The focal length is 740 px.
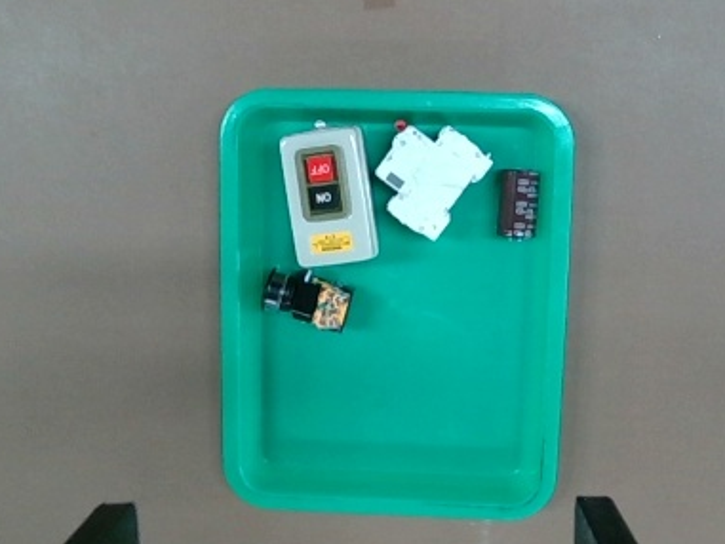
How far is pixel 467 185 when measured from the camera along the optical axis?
53.6 cm

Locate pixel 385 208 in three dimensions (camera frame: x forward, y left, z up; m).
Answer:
(0.580, -0.019, 0.051)

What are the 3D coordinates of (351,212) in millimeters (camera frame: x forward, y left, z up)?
(534, 8, 44)

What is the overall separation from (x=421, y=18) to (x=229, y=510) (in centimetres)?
43.6

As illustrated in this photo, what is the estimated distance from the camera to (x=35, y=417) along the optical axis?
0.648 m

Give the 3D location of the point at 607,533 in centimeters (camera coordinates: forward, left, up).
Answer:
(13.1, -4.4, -4.7)

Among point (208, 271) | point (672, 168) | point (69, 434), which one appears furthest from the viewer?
point (69, 434)

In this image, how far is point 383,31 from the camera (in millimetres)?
558

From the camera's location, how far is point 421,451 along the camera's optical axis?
61.3 centimetres

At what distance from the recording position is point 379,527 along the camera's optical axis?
24.87 inches

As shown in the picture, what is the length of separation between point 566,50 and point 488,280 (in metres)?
0.187

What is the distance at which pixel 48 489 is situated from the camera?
65.9 cm

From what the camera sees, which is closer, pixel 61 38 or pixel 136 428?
pixel 61 38

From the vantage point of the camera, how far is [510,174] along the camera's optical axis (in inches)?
21.35

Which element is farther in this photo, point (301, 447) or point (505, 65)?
point (301, 447)

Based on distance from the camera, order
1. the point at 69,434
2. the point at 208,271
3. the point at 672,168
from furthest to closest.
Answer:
the point at 69,434
the point at 208,271
the point at 672,168

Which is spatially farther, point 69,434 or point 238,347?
point 69,434

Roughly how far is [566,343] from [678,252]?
0.113m

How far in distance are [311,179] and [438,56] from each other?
0.140 metres

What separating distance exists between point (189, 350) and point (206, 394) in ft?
0.130

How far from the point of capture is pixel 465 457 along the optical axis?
0.610 meters

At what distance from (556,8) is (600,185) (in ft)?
0.456

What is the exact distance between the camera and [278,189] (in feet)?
1.908
